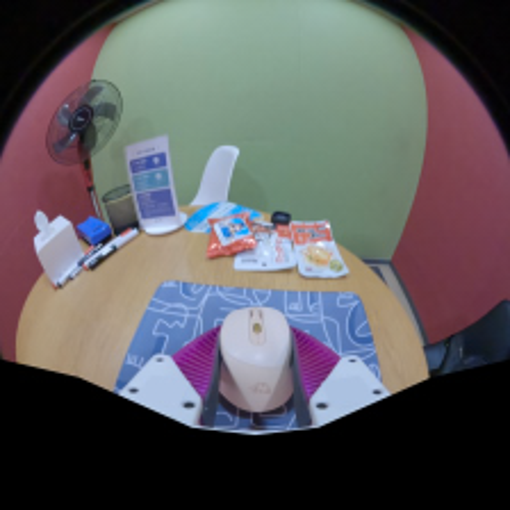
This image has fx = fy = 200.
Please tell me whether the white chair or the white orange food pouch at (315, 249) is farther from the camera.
the white chair

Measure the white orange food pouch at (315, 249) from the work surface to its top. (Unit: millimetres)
16 millimeters

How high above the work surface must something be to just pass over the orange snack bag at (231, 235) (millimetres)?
31 millimeters

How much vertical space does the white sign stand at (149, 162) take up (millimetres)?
188 millimeters

